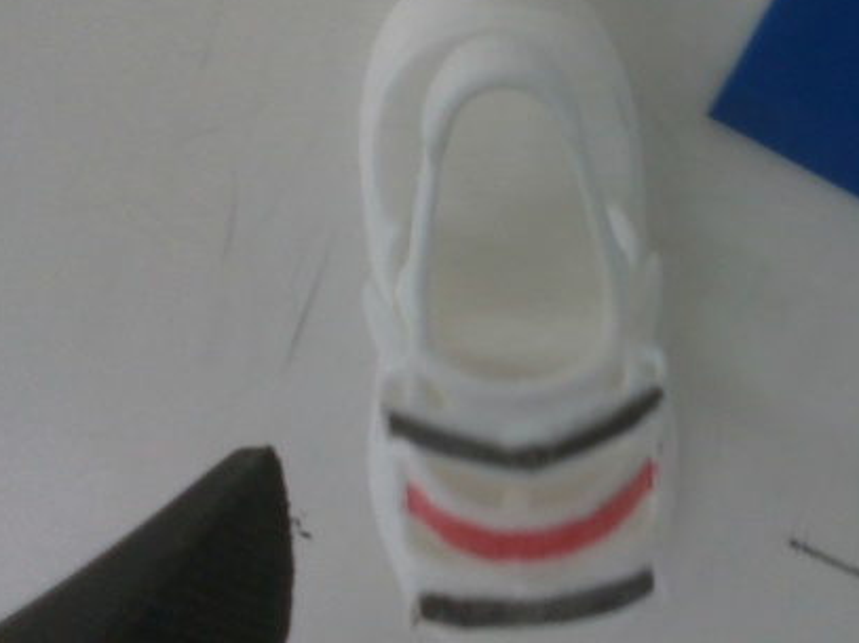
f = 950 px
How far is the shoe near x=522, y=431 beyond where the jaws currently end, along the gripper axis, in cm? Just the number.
4.1

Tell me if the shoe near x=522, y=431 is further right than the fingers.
No.

